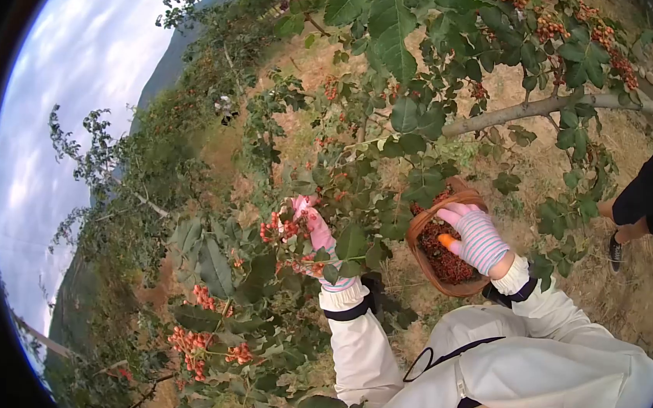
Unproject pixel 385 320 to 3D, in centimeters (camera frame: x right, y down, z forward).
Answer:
(12.5, 26.0, 47.4)

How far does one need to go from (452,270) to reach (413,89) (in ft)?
2.00

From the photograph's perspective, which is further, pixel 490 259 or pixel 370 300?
pixel 370 300

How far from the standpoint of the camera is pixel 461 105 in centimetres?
37.9

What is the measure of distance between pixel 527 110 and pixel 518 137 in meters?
0.10

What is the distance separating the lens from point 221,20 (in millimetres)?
990

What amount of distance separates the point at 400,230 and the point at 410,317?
0.28 metres

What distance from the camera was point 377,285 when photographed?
1.185ft

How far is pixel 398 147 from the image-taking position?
22.8 centimetres

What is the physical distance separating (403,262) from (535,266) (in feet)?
4.37

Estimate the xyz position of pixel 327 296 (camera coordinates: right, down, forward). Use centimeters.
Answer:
(0.0, 13.0, 32.0)

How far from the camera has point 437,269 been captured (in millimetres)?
770

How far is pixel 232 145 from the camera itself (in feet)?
15.20

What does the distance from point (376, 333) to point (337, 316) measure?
6.8 cm

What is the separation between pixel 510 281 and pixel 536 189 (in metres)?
1.45

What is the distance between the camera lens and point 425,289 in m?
1.39

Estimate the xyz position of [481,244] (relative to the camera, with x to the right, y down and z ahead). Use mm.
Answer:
(232, 64, 301)

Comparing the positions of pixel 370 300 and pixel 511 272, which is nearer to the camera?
pixel 511 272

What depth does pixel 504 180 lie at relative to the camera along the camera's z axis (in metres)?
0.34

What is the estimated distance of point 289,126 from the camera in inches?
146.79
